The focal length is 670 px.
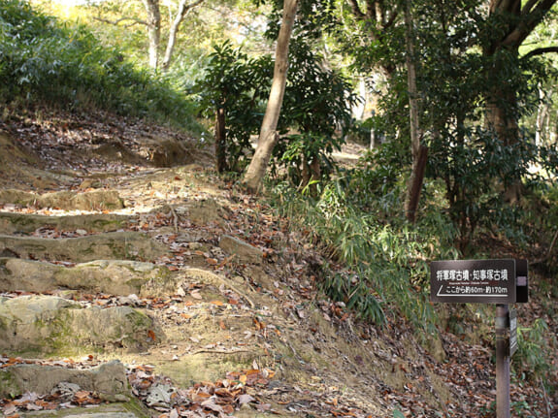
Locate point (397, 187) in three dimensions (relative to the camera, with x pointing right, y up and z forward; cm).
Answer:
(201, 36, 1135)

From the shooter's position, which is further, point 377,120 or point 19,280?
point 377,120

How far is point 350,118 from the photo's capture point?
10.8m

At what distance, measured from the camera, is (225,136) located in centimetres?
1070

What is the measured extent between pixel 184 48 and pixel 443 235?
73.5 feet

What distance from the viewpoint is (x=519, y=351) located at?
10117mm

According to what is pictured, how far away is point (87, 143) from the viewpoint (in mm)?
13076

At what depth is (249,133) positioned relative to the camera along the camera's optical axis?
10637 millimetres

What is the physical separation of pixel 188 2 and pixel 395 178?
18206mm

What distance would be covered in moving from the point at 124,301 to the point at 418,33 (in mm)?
7433

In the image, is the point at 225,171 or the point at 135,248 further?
the point at 225,171

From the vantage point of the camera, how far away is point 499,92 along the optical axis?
1198cm

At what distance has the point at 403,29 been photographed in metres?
11.4

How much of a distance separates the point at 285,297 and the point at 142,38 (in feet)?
81.3

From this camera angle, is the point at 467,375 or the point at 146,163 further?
the point at 146,163

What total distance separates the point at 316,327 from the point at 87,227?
2.87 meters

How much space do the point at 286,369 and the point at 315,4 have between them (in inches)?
303

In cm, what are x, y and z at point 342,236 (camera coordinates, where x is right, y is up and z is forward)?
(83, -36, 873)

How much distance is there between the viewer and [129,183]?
9943 mm

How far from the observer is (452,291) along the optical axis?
5.95 metres

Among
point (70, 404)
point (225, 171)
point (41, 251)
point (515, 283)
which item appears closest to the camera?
point (70, 404)

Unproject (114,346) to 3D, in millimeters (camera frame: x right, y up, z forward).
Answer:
(-1319, -1118, 5508)

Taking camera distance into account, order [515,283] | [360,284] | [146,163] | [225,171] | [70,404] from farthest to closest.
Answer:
[146,163]
[225,171]
[360,284]
[515,283]
[70,404]
